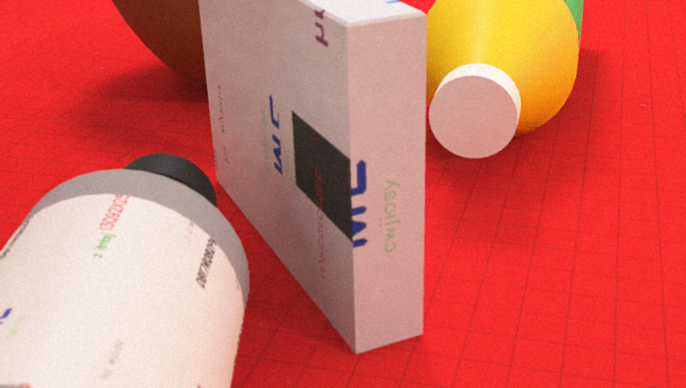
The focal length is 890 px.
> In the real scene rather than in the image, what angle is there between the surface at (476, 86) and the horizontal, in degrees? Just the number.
90
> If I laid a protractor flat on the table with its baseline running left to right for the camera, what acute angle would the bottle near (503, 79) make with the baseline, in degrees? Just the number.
75
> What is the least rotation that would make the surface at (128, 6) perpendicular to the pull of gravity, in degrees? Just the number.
72
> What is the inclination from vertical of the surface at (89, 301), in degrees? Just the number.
73
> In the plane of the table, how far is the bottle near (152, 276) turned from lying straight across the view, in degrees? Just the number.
89
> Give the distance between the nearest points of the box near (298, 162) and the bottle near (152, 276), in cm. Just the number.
2.0
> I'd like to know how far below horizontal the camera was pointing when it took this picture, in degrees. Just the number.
26
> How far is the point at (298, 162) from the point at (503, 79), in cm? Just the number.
9.0
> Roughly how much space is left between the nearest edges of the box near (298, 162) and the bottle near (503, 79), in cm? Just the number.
4.3
